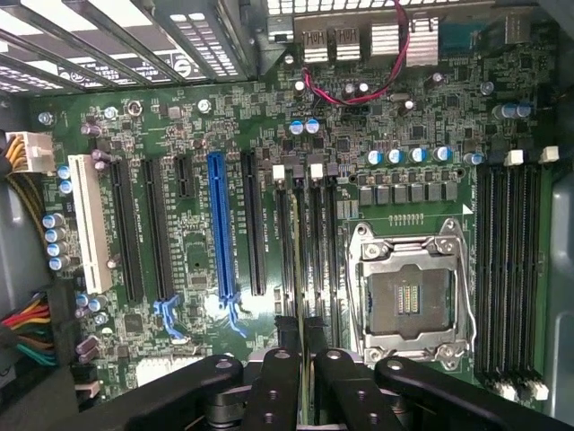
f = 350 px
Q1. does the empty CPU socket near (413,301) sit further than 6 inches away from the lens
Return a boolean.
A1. True

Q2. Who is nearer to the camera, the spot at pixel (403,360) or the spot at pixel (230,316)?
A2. spot at pixel (403,360)

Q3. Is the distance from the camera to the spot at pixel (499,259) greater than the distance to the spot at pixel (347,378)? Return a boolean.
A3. True

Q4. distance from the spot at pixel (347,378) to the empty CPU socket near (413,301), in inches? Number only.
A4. 6.0

